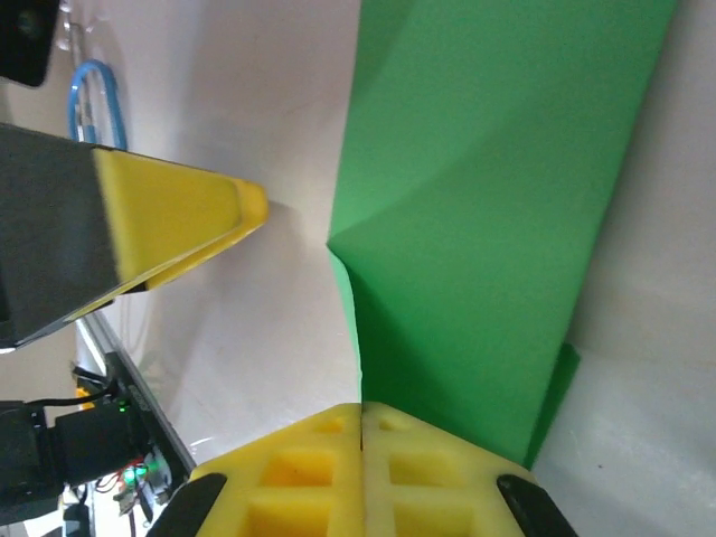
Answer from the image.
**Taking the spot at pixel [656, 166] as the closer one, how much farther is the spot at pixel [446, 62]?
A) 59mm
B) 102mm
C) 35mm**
C

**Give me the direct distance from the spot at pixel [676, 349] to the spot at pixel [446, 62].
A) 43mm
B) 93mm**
B

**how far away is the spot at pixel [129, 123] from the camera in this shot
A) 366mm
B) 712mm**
A

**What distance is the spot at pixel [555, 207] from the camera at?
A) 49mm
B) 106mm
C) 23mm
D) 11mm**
B

